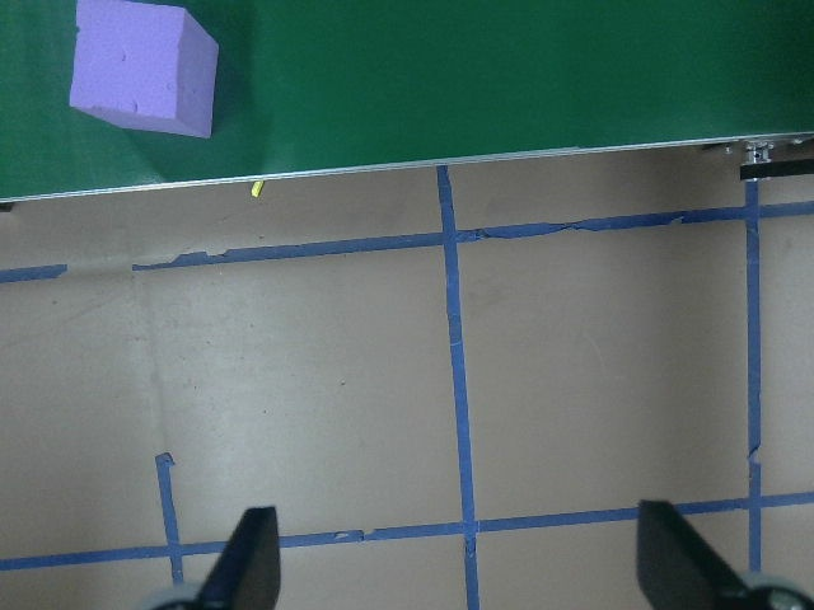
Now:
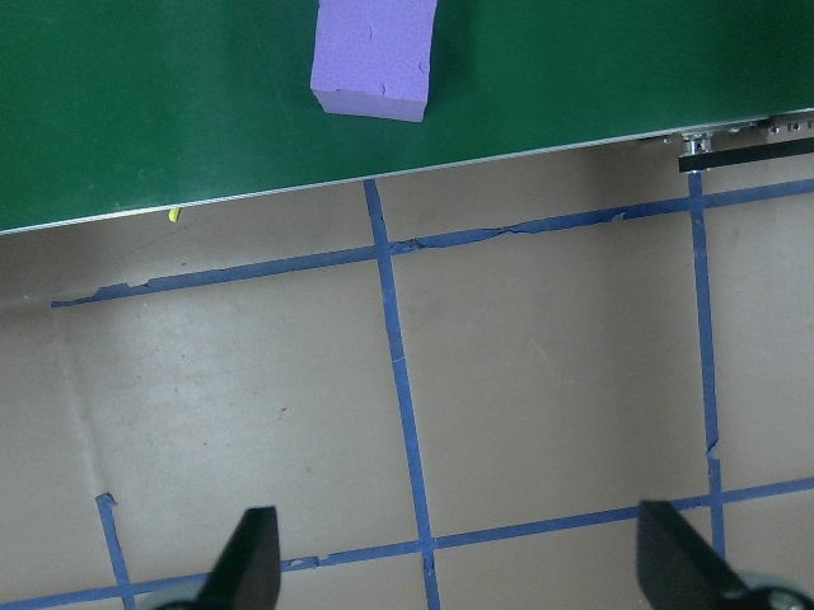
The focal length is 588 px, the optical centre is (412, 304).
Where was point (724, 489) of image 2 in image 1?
[763, 494]
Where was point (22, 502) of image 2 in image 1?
[84, 456]
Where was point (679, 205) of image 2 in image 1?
[736, 213]
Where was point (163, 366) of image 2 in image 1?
[232, 334]
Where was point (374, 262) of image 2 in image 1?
[441, 248]
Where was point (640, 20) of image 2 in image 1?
[717, 32]
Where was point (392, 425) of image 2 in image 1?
[445, 406]
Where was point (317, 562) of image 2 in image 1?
[362, 536]
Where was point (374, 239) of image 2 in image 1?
[442, 226]
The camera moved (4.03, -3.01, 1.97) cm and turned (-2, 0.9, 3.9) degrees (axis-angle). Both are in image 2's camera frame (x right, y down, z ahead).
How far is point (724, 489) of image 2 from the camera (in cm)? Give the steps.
Same point in image 1: (763, 494)
Lens distortion: small
With the camera's turn undone = (763, 494) rotated by (2, -0.9, -3.9) degrees = (758, 447)
Disparity in y = 447 - 489 = -42 px
Pixels from centre = 447 - 304 = 143 px
Depth = (focal length × move down - pixels from centre × move ahead) / disparity = (588 × (-3.01) - 143 × 1.97) / (-42) = (-1769.88 - 281.71) / (-42) = -2051.59 / (-42) = 48.8 cm
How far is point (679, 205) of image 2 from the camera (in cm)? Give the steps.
Same point in image 1: (736, 213)
Lens distortion: small
With the camera's turn undone = (736, 213) rotated by (2, -0.9, -3.9) degrees = (719, 171)
Disparity in x = 719 - 679 = 40 px
Pixels from centre = 719 - 412 = 307 px
Depth = (focal length × move right - pixels from centre × move ahead) / disparity = (588 × 4.03 - 307 × 1.97) / 40 = (2369.64 - 604.79) / 40 = 1764.85 / 40 = 44.1 cm
